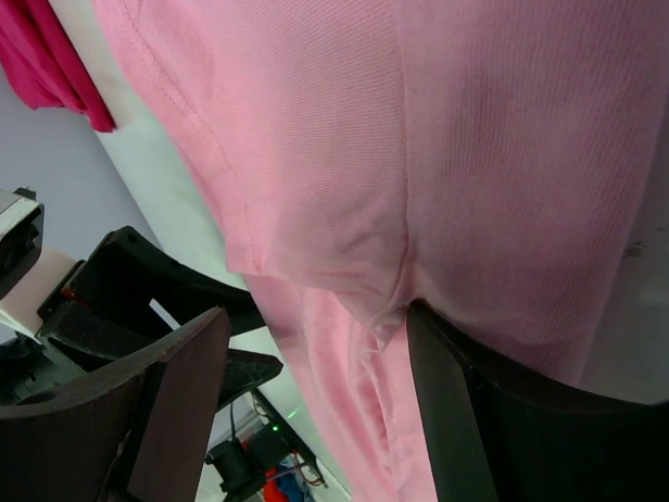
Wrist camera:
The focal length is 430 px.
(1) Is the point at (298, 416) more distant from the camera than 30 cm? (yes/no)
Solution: Yes
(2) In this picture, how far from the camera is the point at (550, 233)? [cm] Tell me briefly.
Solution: Estimated at 8.6 cm.
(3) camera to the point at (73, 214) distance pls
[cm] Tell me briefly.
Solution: 66.7 cm, roughly.
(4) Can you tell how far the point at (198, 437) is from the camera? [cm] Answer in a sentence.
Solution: That's 11.2 cm.
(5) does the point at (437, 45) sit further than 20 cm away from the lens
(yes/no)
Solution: No
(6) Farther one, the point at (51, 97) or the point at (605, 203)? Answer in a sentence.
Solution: It's the point at (51, 97).
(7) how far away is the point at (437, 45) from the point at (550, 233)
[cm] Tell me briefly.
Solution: About 4.3 cm apart.
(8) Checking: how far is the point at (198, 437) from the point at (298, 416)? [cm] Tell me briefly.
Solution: 48.0 cm
